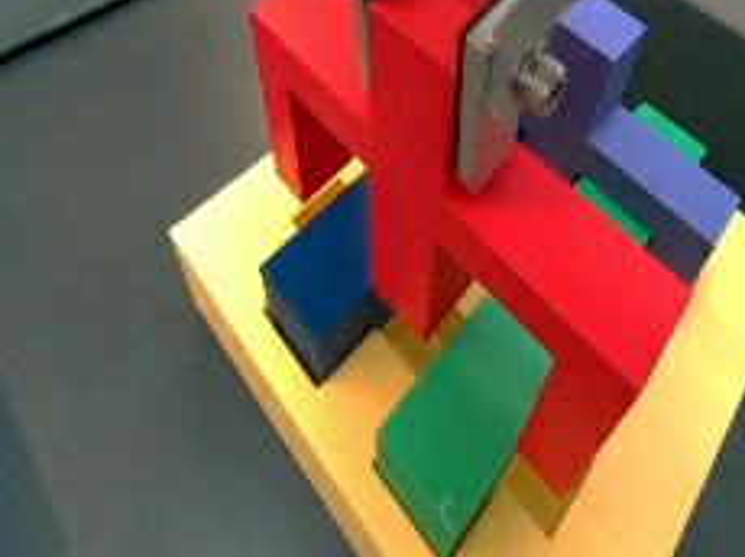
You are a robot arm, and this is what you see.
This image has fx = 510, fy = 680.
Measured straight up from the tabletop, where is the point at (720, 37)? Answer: Approximately 7.5 cm
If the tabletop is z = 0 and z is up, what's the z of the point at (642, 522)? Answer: Approximately 5.4 cm
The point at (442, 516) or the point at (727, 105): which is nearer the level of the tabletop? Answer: The point at (727, 105)
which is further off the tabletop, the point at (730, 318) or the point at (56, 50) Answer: The point at (730, 318)
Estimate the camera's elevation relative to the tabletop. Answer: Approximately 25.4 cm
